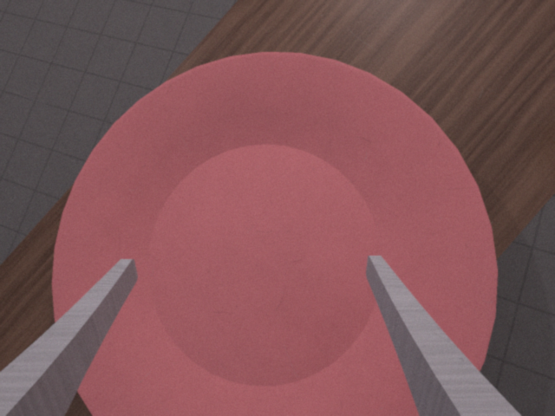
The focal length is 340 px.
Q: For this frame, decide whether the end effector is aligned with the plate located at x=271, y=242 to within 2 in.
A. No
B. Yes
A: B
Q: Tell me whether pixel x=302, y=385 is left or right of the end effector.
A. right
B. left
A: A
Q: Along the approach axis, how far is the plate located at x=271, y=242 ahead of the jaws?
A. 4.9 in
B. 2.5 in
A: B
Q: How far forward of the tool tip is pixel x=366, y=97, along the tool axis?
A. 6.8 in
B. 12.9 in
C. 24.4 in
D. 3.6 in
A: D
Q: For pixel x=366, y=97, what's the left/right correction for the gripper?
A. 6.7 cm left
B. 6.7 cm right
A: B
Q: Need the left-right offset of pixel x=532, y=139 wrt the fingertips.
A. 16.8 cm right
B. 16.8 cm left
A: A
